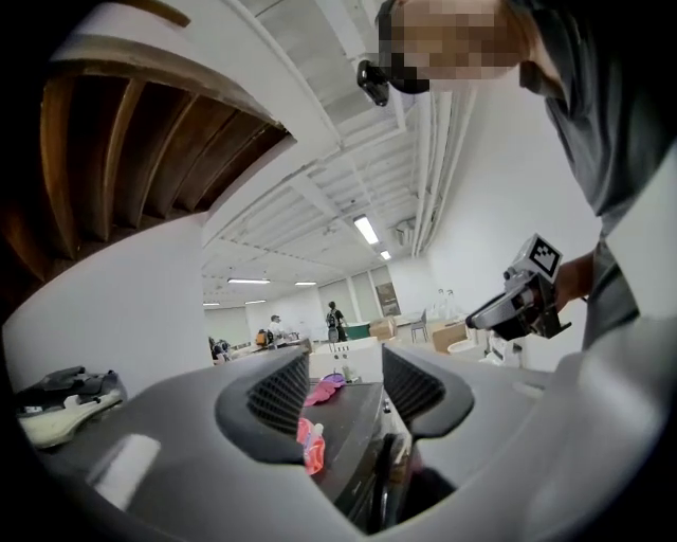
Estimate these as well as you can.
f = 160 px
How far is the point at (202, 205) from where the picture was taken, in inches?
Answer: 48.9 in
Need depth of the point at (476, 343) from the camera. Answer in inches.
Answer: 71.7 in
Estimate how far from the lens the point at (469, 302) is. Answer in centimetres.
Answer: 247.2 cm
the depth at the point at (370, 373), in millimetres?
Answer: 2694 mm
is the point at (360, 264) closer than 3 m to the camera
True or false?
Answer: false
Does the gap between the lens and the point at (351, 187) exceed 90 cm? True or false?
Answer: true
